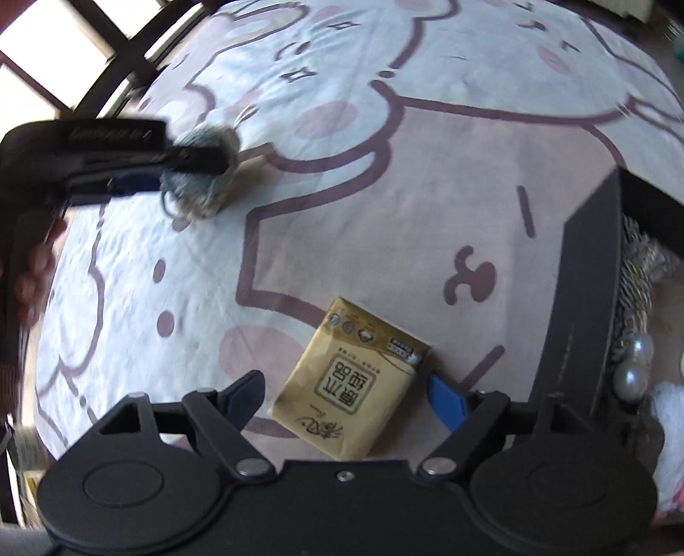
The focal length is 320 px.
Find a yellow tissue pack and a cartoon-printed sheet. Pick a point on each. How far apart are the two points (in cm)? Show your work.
Yellow tissue pack: pixel (357, 367), depth: about 12.8 cm
Cartoon-printed sheet: pixel (423, 145), depth: about 19.5 cm
Offset in the image plane: about 13.9 cm
Depth offset = 19.5 - 12.8 = 6.7 cm
Straight-line distance = sqrt(offset in the image plane^2 + depth offset^2) = sqrt(13.9^2 + 6.7^2) = 15.4 cm
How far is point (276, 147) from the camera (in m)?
0.220
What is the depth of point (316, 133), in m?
0.215
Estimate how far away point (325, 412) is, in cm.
12.7
